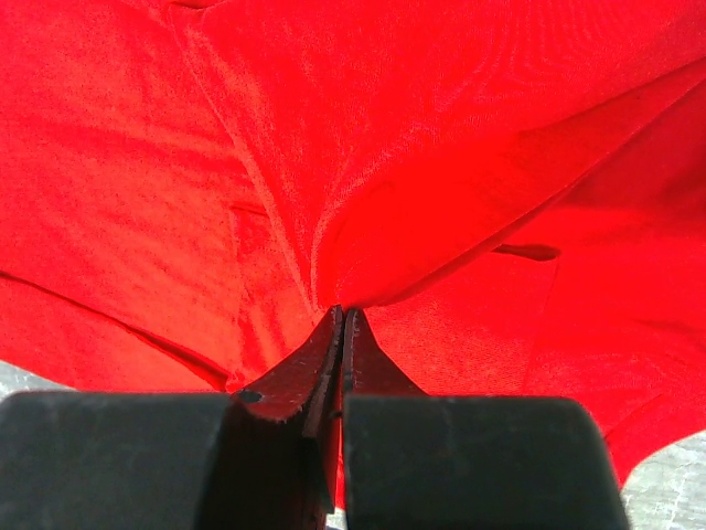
Input: Which is closer: the point at (86,94), the point at (560,199)?
Output: the point at (560,199)
Input: Now find how far the point at (546,189) is from the point at (94,130). A rough figure will do.
Output: approx. 229 mm
Input: Which is more close to camera, the point at (546,189) or the point at (94,130)?
Output: the point at (546,189)
Input: How far away from the viewer does the point at (399,215) sit? A rough figure will do.
Output: approx. 169 mm
Input: Identify the one closer to the camera: the point at (641,130) or the point at (459,383).
Output: the point at (641,130)
